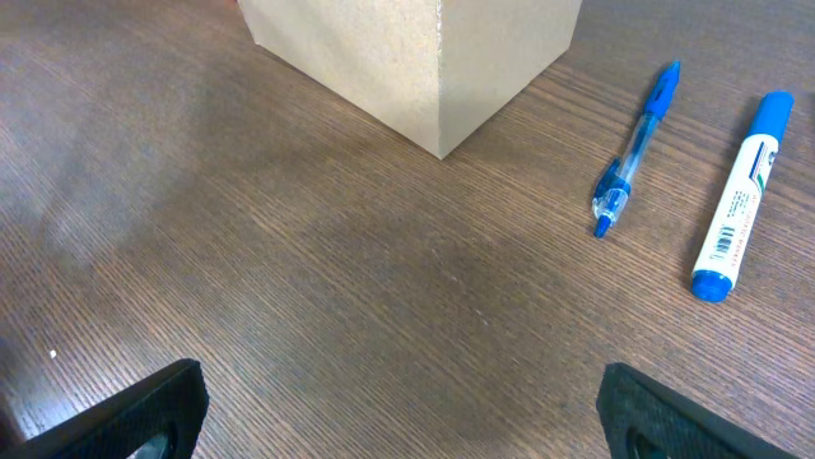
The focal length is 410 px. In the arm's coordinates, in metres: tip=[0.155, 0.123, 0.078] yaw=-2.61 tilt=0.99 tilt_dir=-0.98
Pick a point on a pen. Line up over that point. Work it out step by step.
Pen: pixel (613, 191)
Spot straight below the gripper: (424, 426)
Gap right in the picture ≈ 0.101 m
Gap up in the picture ≈ 0.109 m
Picture right, in the arm's axes = (cos(yaw), sin(yaw)) = (cos(-2.61), sin(-2.61)) = (-0.862, -0.507)
Picture up, in the arm's axes = (-sin(yaw), cos(yaw)) = (0.507, -0.862)
Move = gap right × picture right + gap up × picture up = 0.101 × (-0.862, -0.507) + 0.109 × (0.507, -0.862) = (-0.032, -0.145) m
Goal = tip + move = (0.155, 0.123) + (-0.032, -0.145) = (0.123, -0.022) m
Length of the move = √((-0.032)² + (-0.145)²) = 0.148 m
Lined up already (within 0.02 m)? 0.148 ≥ 0.02, so no
